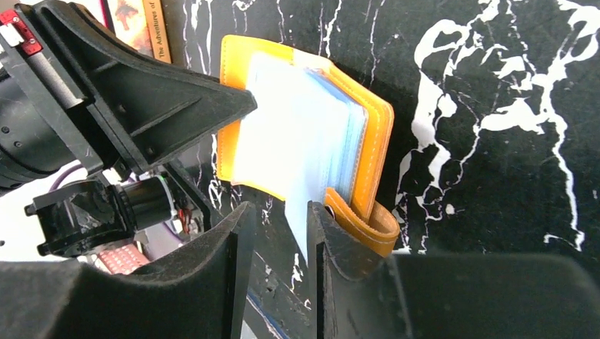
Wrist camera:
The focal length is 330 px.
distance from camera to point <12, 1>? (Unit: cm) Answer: 17.5 centimeters
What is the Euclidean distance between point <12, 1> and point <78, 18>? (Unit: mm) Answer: 34 millimeters
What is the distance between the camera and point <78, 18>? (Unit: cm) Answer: 17.8 centimeters
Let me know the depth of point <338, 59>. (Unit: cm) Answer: 16.5 centimeters
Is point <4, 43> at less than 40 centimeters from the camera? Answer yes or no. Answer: yes
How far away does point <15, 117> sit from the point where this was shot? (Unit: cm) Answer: 17.5 centimeters
